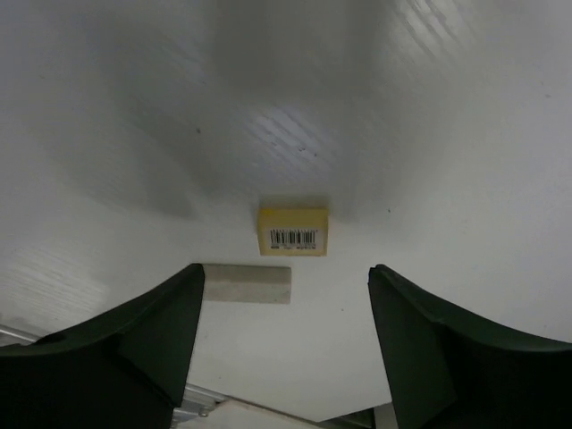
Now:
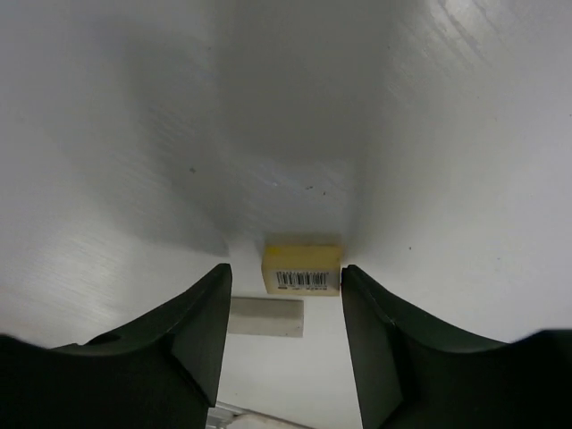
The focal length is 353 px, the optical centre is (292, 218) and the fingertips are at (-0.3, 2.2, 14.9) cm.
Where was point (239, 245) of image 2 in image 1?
[233, 208]
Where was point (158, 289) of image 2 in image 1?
[138, 257]
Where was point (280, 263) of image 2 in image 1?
[273, 222]
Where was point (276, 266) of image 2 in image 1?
[270, 225]
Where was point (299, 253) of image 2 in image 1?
[290, 214]
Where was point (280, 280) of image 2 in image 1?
[273, 239]
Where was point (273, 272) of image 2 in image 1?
[268, 230]
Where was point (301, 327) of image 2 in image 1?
[290, 291]
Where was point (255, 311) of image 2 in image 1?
[244, 277]
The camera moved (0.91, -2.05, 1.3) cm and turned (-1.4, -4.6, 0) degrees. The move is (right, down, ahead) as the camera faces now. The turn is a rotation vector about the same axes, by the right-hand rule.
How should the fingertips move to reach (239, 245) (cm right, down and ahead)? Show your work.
In image 1: (233, 208)
Lens distortion: small
Without the rotation = (233, 208) rotated by (1.4, 4.6, 0) degrees = (262, 199)
Disparity in y = 199 - 245 = -46 px
Pixels from centre = 199 - 218 = -19 px
Depth = (focal length * move down - pixels from centre * move ahead) / disparity = (353 * (-2.05) - (-19) * 1.3) / (-46) = (-723.65 - (-24.7)) / (-46) = -698.95 / (-46) = 15.2 cm
Right of the camera = (x - centre x) * depth / focal length = (239 - 292) * 15.2 / 353 = -2.3 cm
Down from the camera = (y - centre y) * depth / focal length = (245 - 218) * 15.2 / 353 = 1.2 cm
From the fingertips = (right, down, depth) - fingertips = (-2.3, 1.2, 15.2) - (-0.3, 2.2, 14.9) = (-2.0, -1.0, 0.3) cm
Would the fingertips close on that exact spot? maybe
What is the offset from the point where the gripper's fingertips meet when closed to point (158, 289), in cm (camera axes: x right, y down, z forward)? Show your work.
In image 1: (138, 257)
Lens distortion: small
Without the rotation = (138, 257) rotated by (1.4, 4.6, 0) degrees = (171, 247)
Disparity in y = 247 - 289 = -42 px
Pixels from centre = 247 - 218 = 29 px
Depth = (focal length * move down - pixels from centre * move ahead) / disparity = (353 * (-2.05) - 29 * 1.3) / (-42) = (-723.65 - 37.7) / (-42) = -761.35 / (-42) = 18.1 cm
Right of the camera = (x - centre x) * depth / focal length = (158 - 292) * 18.1 / 353 = -6.9 cm
Down from the camera = (y - centre y) * depth / focal length = (289 - 218) * 18.1 / 353 = 3.6 cm
From the fingertips = (right, down, depth) - fingertips = (-6.9, 3.6, 18.1) - (-0.3, 2.2, 14.9) = (-6.6, 1.4, 3.2) cm
Would the fingertips close on that exact spot? no
